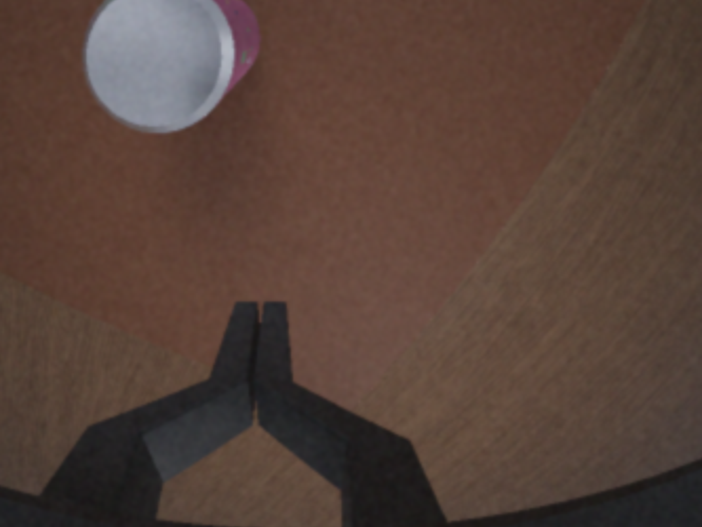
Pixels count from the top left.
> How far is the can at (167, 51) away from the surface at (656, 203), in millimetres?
1698 millimetres.
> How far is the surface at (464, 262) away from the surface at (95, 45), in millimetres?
306 millimetres.
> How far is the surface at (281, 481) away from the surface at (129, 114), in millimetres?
2173 millimetres.
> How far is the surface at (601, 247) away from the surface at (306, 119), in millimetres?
1472 millimetres.
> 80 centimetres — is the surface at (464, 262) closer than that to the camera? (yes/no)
Yes.
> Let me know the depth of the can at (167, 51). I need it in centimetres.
15 centimetres.
